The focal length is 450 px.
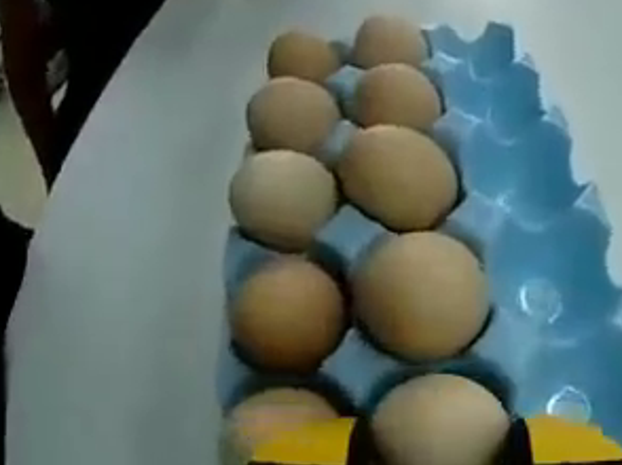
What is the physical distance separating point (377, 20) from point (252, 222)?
0.131 meters

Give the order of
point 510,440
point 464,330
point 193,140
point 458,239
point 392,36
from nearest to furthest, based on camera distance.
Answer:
point 510,440, point 464,330, point 458,239, point 392,36, point 193,140

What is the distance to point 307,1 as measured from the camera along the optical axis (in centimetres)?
35.8

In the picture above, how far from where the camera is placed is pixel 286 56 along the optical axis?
8.69 inches

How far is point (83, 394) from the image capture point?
199 millimetres

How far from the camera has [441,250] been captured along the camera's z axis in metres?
0.130

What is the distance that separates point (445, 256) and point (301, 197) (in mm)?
59

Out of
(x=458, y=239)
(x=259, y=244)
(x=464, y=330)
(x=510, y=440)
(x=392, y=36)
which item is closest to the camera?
(x=510, y=440)

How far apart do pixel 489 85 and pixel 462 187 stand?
81mm

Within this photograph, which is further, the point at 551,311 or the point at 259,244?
the point at 259,244

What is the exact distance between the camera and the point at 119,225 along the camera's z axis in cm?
25.5

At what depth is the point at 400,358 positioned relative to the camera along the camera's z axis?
128 mm

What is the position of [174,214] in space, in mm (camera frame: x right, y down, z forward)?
(-79, -9, 246)

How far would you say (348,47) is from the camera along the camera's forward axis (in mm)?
238

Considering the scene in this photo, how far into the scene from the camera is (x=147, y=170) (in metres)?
0.277

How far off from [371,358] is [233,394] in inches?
1.95

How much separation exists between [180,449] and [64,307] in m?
0.118

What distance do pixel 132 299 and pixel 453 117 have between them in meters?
0.182

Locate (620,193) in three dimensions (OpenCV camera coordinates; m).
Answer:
(0.148, -0.018, 0.176)

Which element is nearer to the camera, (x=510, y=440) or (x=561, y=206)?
(x=510, y=440)

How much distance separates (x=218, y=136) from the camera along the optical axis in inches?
10.81

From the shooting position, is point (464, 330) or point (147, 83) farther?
point (147, 83)

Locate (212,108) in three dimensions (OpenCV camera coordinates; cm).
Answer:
(-7.1, -8.2, 29.4)
